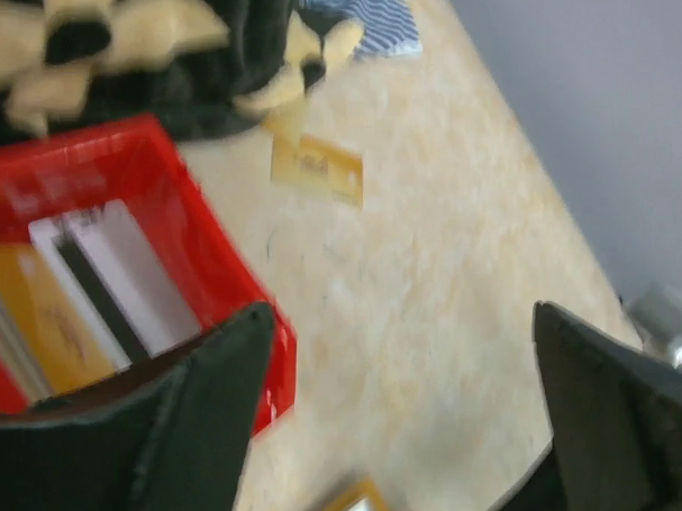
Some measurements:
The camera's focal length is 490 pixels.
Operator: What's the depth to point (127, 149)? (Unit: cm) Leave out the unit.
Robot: 26.8
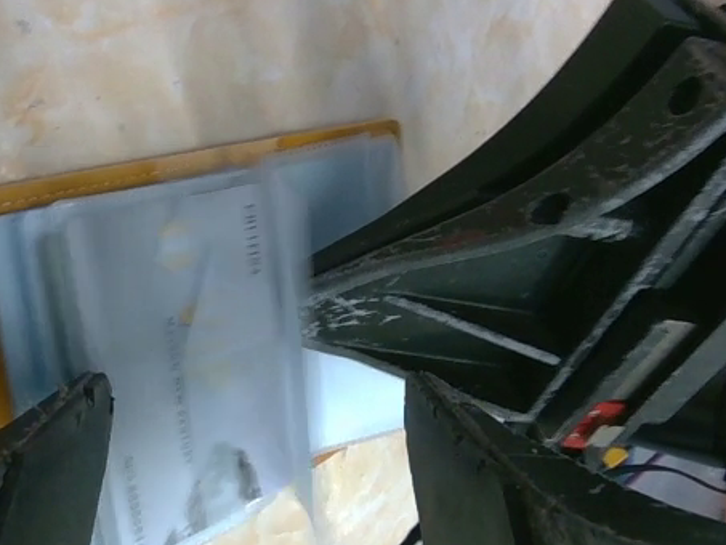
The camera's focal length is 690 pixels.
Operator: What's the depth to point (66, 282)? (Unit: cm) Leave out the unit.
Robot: 13.6
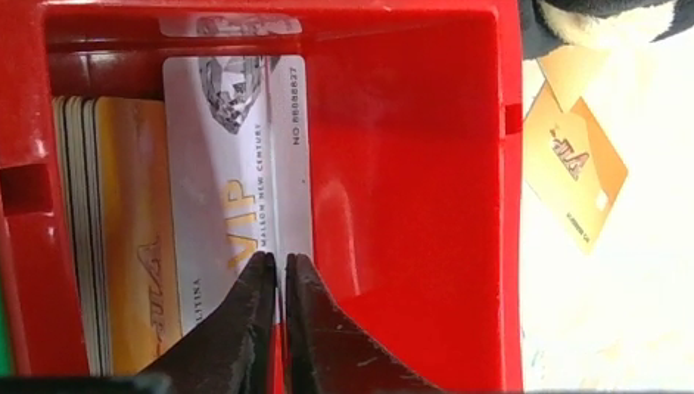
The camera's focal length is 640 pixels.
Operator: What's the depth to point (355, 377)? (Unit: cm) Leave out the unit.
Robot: 8.1
